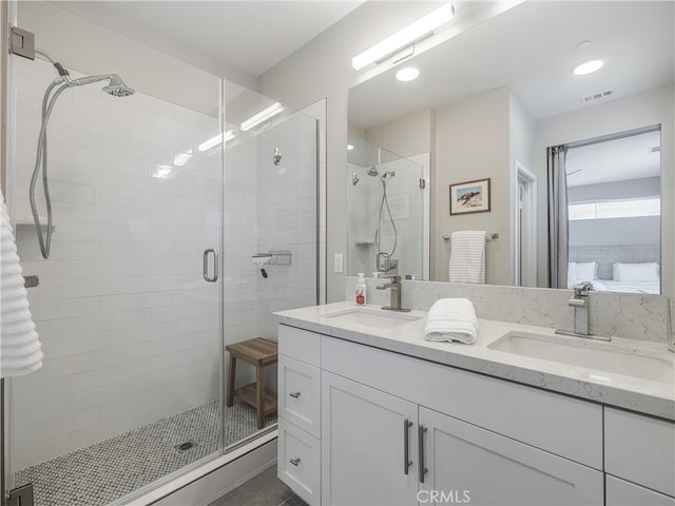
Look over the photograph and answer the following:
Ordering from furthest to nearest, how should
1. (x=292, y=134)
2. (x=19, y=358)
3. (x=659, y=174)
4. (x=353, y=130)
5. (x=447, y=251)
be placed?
(x=292, y=134), (x=353, y=130), (x=447, y=251), (x=659, y=174), (x=19, y=358)

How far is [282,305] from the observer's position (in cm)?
217

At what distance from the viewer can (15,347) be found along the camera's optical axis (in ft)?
2.07

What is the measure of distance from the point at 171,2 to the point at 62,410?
2.31 m

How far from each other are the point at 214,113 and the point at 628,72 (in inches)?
80.9

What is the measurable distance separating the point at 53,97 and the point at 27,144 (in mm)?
296

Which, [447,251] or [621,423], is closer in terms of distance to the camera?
[621,423]

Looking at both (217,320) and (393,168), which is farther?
(217,320)

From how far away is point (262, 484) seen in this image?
1557mm

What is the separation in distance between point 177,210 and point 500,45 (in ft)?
6.45

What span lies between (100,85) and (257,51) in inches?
40.2

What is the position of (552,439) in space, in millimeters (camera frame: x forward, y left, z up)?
(719, -499, -433)

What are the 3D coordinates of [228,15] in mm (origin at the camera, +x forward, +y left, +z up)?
(1845, 651, 1419)

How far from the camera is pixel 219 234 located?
1960 millimetres

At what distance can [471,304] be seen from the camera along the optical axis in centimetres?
128

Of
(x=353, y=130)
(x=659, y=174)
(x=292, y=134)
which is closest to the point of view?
(x=659, y=174)

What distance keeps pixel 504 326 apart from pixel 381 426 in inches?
23.2

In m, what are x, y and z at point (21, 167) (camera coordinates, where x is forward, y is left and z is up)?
(1.44, 1.47, 0.40)

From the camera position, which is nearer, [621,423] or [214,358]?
[621,423]

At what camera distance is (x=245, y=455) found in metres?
1.59

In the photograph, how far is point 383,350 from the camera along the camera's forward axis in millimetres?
1035

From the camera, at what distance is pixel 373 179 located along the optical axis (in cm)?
174

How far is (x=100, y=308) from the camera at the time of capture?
70.3 inches
